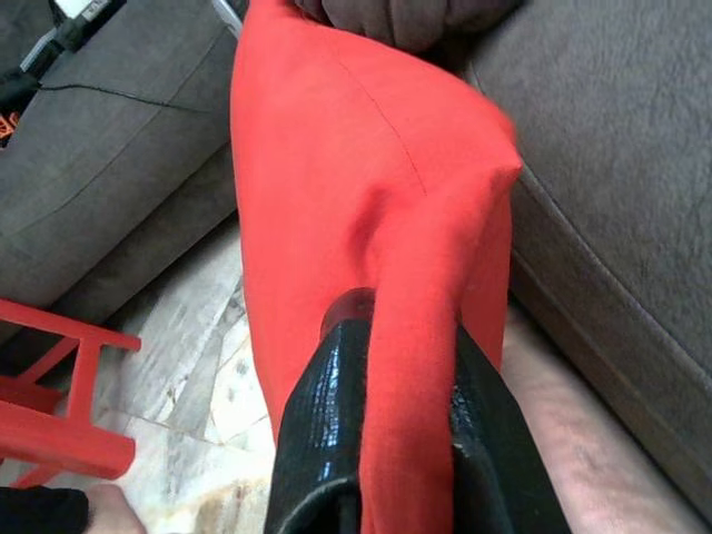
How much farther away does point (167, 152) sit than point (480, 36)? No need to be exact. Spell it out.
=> Six hundred twelve millimetres.
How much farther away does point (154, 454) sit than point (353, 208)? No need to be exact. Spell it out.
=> Seven hundred forty-eight millimetres.
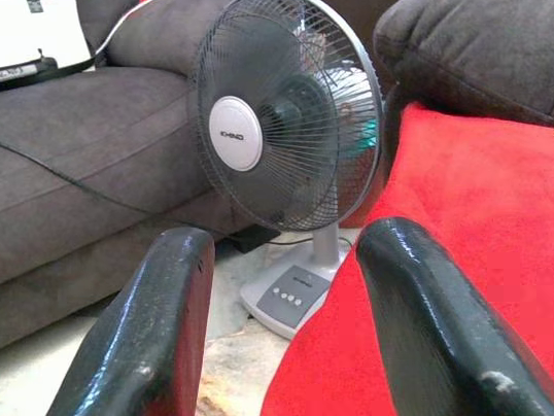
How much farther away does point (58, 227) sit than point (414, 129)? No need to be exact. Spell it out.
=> Two hundred sixty-four millimetres.
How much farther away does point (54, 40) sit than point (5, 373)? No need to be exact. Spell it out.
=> One hundred twenty-three millimetres.
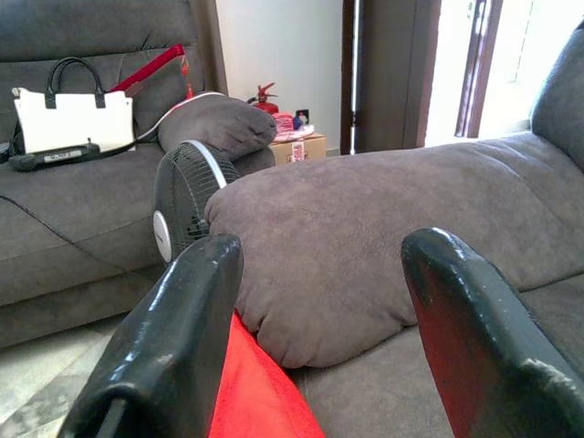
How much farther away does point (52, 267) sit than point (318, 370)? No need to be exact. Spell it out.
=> Four hundred forty millimetres.
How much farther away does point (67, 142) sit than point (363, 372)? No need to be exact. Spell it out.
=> Six hundred fifty-nine millimetres.
